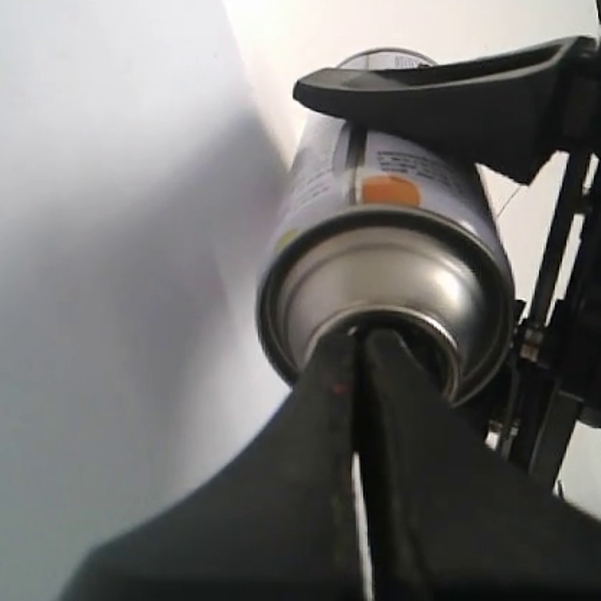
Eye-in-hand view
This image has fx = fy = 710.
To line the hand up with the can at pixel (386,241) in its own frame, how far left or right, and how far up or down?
right by 5 millimeters, up by 21 millimeters
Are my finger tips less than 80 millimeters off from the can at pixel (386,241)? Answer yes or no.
yes
